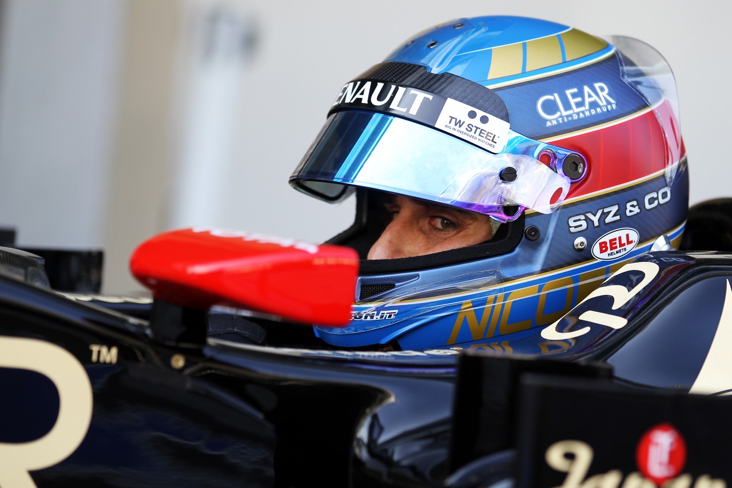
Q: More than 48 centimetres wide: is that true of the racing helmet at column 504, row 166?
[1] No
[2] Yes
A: [1]
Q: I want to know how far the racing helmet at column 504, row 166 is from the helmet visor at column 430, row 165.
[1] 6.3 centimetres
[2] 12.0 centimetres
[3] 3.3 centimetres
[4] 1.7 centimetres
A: [1]
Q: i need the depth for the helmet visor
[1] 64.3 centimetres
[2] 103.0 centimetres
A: [2]
